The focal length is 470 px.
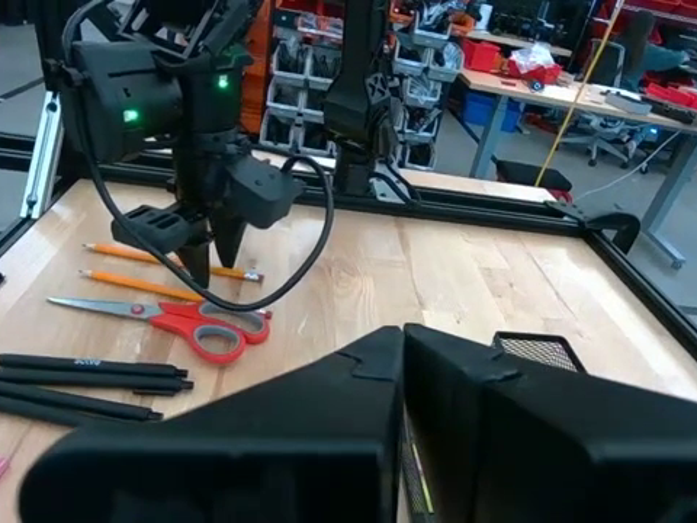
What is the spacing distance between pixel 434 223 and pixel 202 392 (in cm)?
42.3

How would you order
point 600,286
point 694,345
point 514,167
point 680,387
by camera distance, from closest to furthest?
point 680,387
point 694,345
point 600,286
point 514,167

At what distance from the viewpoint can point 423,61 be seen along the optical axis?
2.00 metres

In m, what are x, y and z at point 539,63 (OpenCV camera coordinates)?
(0.924, -0.959, 2.247)

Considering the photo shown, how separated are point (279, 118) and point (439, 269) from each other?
5.870 ft

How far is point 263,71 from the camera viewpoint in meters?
2.19

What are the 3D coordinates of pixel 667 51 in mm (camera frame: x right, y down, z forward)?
(2289, -1507, 3309)

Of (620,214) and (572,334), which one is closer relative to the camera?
(572,334)

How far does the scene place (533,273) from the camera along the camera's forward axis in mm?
605

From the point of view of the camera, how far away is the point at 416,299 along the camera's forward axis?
20.23 inches

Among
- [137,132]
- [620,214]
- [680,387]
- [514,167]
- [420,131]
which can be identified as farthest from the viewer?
[514,167]

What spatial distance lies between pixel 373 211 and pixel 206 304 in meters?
0.31

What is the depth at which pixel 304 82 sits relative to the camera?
2052mm

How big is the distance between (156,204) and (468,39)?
6.863 feet

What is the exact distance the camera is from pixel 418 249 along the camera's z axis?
60.9 centimetres

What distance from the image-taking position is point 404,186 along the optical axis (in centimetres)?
69.6

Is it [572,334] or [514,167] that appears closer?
[572,334]

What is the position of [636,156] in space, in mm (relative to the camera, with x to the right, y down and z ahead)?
(2238, -817, 3589)

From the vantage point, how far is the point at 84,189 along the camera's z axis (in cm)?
58.9

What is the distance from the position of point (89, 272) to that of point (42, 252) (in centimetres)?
6.2

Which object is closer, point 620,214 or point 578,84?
point 620,214

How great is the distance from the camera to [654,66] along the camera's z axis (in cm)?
331.4

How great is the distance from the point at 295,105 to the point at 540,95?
111.2cm
